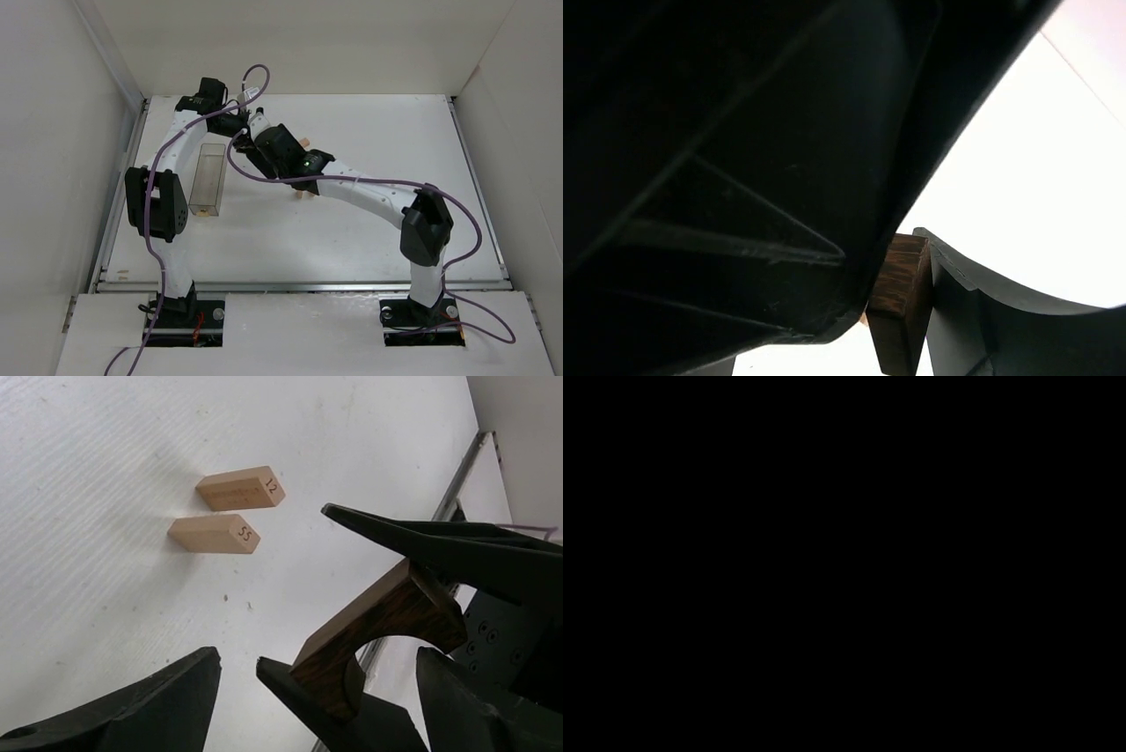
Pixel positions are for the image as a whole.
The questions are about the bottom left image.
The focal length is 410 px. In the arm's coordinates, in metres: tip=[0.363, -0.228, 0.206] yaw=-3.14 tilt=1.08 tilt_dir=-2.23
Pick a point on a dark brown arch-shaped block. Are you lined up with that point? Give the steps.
Dark brown arch-shaped block: pixel (382, 625)
Spot straight below the gripper: (315, 655)
Gap right in the picture ≈ 0.007 m
Gap up in the picture ≈ 0.013 m
Picture right, in the arm's axes = (cos(yaw), sin(yaw)) = (cos(-3.14), sin(-3.14)) = (-1.000, -0.002)
Picture up, in the arm's axes = (-sin(yaw), cos(yaw)) = (0.002, -1.000)
Move = gap right × picture right + gap up × picture up = 0.007 × (-1.000, -0.002) + 0.013 × (0.002, -1.000) = (-0.007, -0.013) m
Goal = tip + move = (0.363, -0.228) + (-0.007, -0.013) = (0.356, -0.241) m
Distance to move = √((-0.007)² + (-0.013)²) = 0.015 m
Lined up (within 0.02 m)? 0.015 < 0.02, so yes
